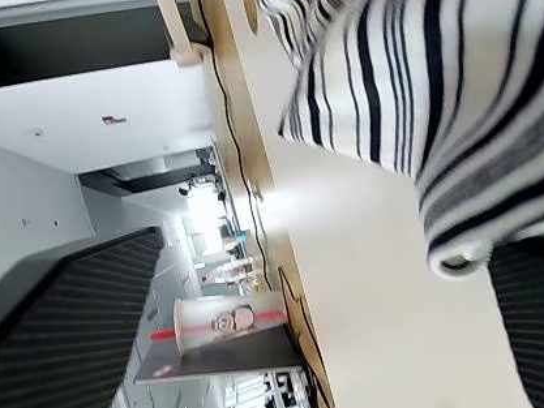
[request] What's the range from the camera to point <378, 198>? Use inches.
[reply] approx. 7 inches
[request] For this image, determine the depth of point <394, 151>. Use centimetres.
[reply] approx. 11 centimetres
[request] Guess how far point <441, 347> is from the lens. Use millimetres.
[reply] approx. 145 millimetres
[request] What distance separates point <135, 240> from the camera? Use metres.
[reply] approx. 0.09 metres
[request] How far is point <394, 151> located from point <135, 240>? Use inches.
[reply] approx. 3 inches
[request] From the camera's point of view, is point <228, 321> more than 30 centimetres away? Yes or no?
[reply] yes
